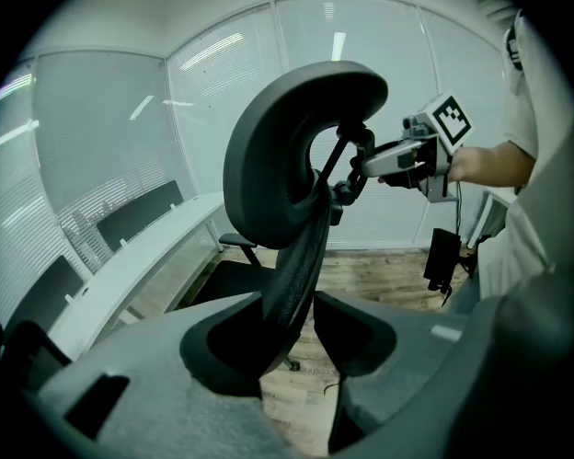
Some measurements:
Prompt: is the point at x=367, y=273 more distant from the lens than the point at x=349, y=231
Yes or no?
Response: no

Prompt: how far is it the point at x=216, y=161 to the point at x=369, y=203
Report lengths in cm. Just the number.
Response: 147.6

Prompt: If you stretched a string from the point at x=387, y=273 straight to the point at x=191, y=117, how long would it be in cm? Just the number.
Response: 235.2

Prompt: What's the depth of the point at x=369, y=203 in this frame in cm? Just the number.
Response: 110.6

